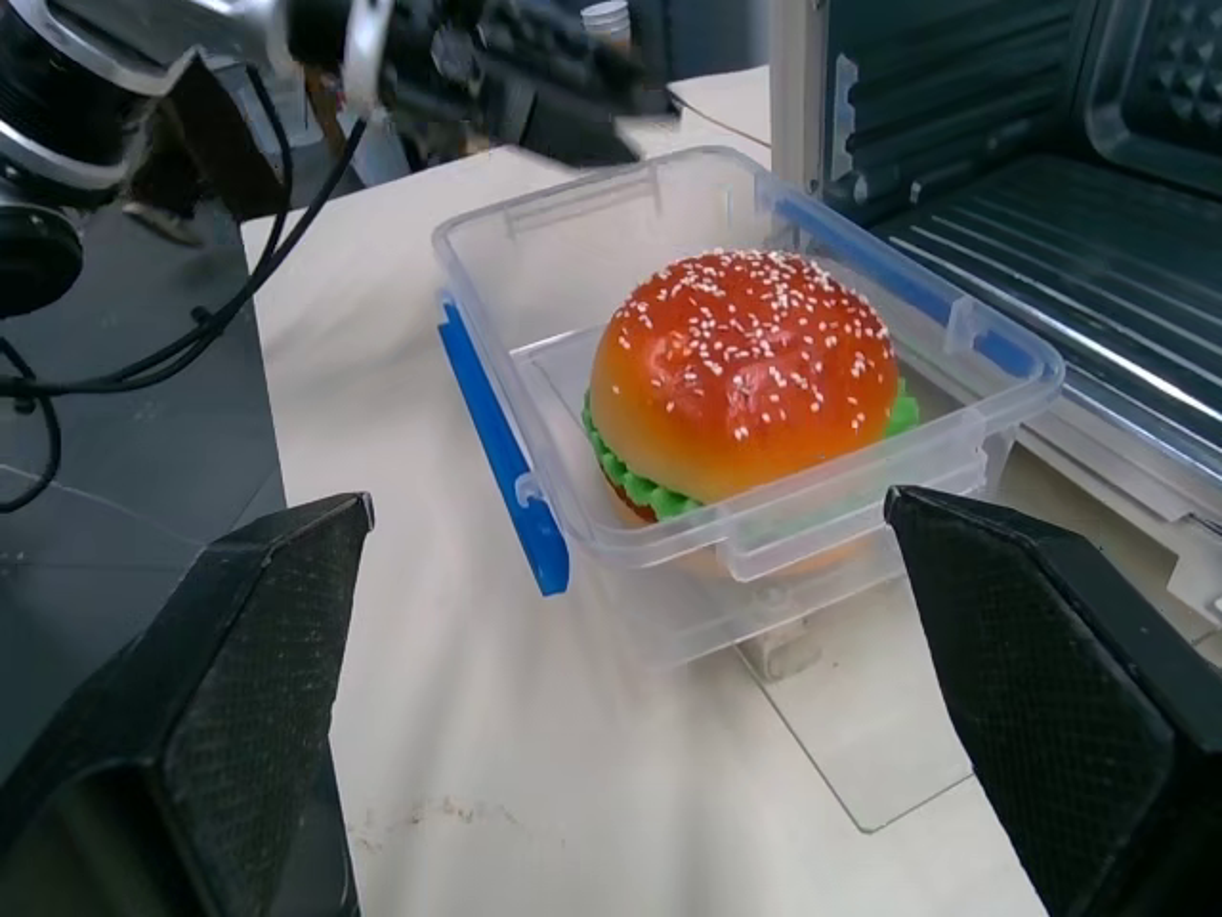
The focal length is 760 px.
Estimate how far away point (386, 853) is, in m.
0.22
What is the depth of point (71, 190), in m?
0.32
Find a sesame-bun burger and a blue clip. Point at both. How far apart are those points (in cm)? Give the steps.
Sesame-bun burger: at (745, 371), depth ≈ 20.5 cm
Blue clip: at (545, 549), depth ≈ 20.8 cm
Offset across the image ≈ 7.3 cm
Depth offset = 20.8 - 20.5 = 0.3 cm
Straight-line distance = √(offset across the image² + depth offset²) = √(7.3² + 0.3²) = 7.3 cm
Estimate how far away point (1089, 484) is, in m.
0.25
